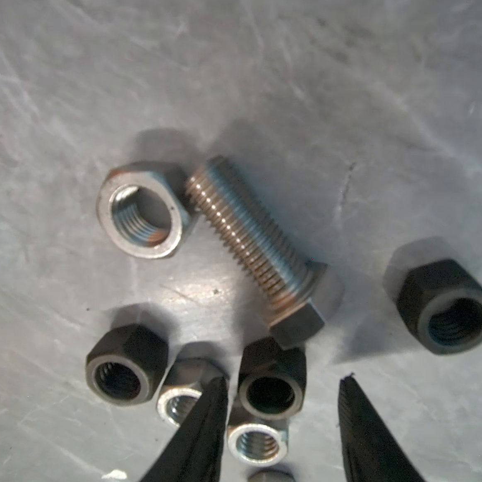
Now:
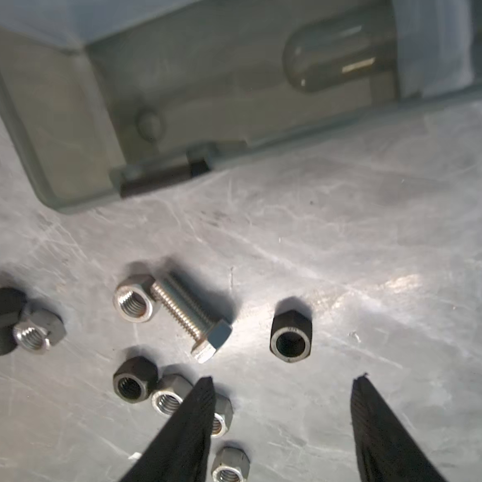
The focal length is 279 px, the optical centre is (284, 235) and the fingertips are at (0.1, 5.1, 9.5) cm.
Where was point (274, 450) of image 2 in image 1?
[339, 477]
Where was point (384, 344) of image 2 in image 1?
out of view
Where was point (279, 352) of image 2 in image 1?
[429, 336]
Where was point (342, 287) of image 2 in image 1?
out of view
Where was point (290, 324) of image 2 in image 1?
[466, 287]
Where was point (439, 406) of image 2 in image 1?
out of view
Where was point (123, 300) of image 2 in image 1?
[120, 204]
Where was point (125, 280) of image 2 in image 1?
[123, 169]
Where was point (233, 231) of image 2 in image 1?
[378, 80]
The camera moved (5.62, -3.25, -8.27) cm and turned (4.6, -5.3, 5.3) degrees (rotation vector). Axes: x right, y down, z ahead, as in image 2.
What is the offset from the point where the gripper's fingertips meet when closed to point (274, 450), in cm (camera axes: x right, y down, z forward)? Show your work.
In image 1: (339, 477)
Lens distortion: small
Without the rotation = (339, 477) rotated by (-4.6, 5.3, -5.3) degrees = (398, 519)
Shift in x = 398 − 274 = 124 px
Pixels from centre = 398 − 284 = 114 px
Depth = (focal length × move right − pixels from centre × move ahead) / shift = (279 × 5.62 − 114 × (-8.27)) / 124 = (1567.98 − (-942.78)) / 124 = 2510.76 / 124 = 20.2 cm
Right of the camera ≈ -0.7 cm
Down from the camera ≈ 14.5 cm
Offset = (right, down, depth) − fingertips = (-0.7, 14.5, 20.2) − (0.1, 5.1, 9.5) = (-0.8, 9.4, 10.7) cm
Between the fingers? no
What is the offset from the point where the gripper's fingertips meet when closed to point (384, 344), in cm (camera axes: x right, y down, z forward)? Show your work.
In image 1: out of view, so can't triangulate
Estimated depth ≈ 16.7 cm
Right of the camera ≈ 6.0 cm
Down from the camera ≈ 6.1 cm
Offset = (right, down, depth) − fingertips = (6.0, 6.1, 16.7) − (0.1, 5.1, 9.5) = (5.9, 1.0, 7.2) cm
Between the fingers? no
